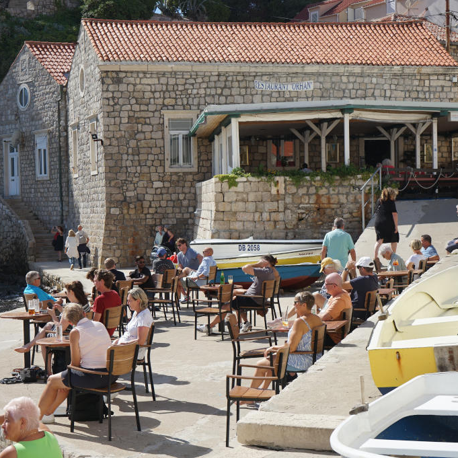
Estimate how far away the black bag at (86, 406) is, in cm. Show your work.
Endpoints: (66, 408), (105, 408)
True size ~ 36.7 cm
Apparent size = 105 - 66 = 39 px
Focal length ~ 700 px
Distance from the camera = focal length * true size / apparent size = 700 * 36.7 / 39 = 658.7 cm
